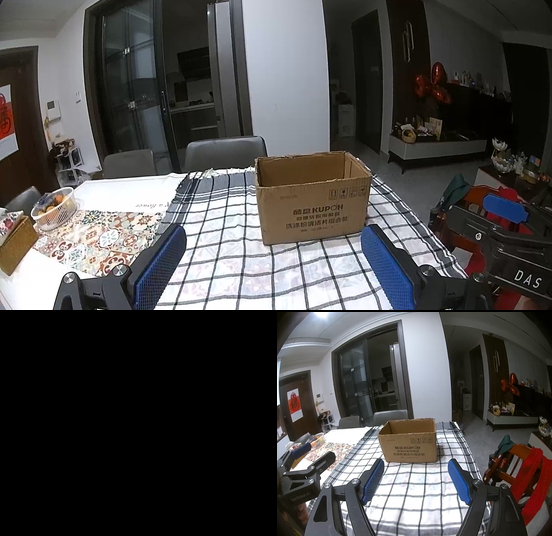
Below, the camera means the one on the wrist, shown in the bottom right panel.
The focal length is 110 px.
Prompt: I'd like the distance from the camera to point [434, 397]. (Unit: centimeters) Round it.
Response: 147 centimeters

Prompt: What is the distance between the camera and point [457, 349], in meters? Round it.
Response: 2.58 meters

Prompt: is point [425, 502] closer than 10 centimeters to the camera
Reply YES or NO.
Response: NO

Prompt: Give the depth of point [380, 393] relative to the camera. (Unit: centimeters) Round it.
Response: 380 centimeters

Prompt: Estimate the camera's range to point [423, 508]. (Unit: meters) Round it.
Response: 0.26 meters

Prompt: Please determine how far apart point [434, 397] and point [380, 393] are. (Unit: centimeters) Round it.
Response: 303 centimeters

